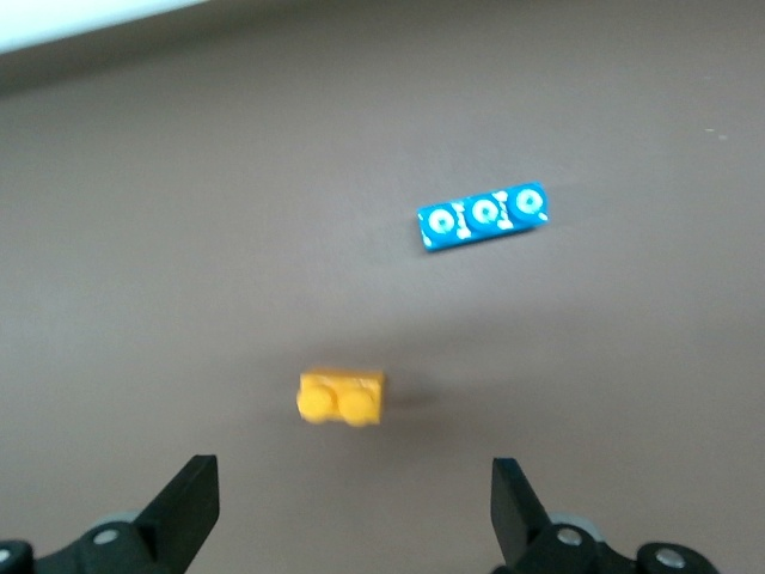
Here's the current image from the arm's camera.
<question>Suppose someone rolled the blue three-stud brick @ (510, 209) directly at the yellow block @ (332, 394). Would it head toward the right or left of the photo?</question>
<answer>Left</answer>
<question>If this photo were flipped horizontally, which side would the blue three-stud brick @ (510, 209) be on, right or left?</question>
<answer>Left</answer>
